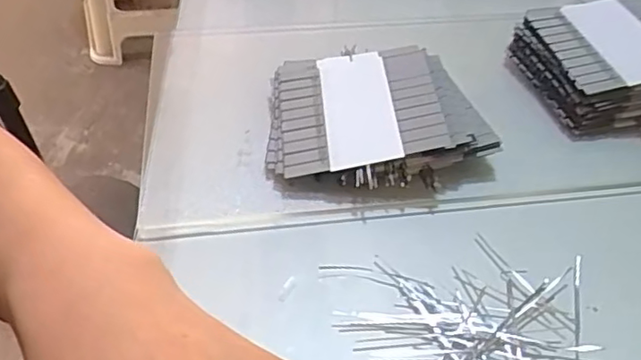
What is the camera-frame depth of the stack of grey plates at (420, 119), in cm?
30.9
